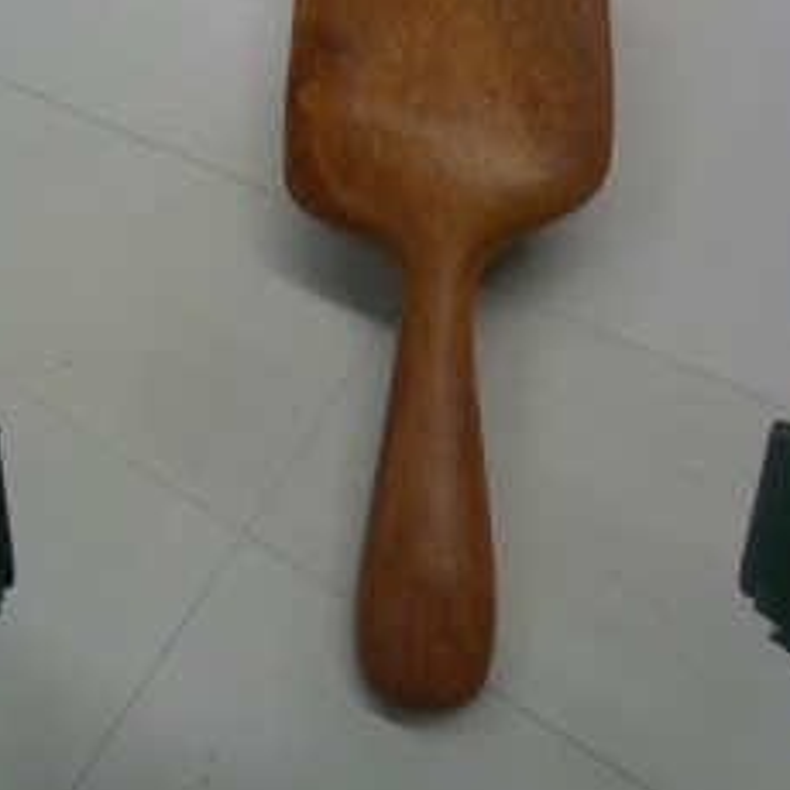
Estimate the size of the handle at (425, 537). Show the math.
True size: about 9.8 cm
Endpoints: (425, 266), (425, 709)
Size in pixels = 709 - 266 = 443 px
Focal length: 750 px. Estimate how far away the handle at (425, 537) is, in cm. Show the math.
Distance from the camera = focal length * true size / size in pixels = 750 * 9.8 / 443 = 16.6 cm
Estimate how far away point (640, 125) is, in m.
0.217
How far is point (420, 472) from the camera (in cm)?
16.2
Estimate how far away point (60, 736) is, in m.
0.176
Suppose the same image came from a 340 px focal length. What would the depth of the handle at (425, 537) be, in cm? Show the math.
Distance from the camera = focal length * true size / size in pixels = 340 * 9.8 / 443 = 7.5 cm
